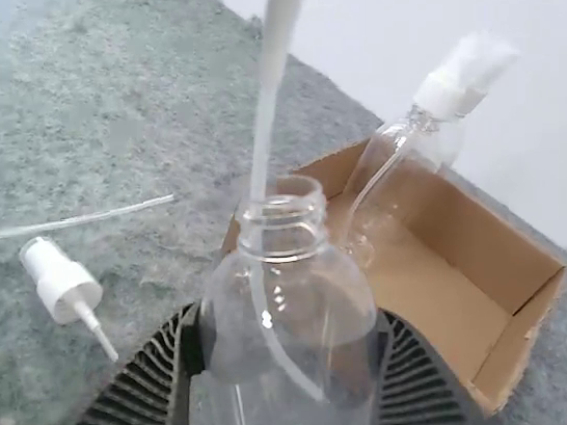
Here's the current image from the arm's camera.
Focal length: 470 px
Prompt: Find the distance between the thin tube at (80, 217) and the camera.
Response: 0.255m

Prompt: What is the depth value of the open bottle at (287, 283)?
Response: 0.108m

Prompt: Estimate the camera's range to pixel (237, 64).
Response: 0.465m

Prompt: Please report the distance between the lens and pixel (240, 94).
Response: 0.423m

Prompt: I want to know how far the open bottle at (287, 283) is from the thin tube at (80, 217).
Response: 0.185m

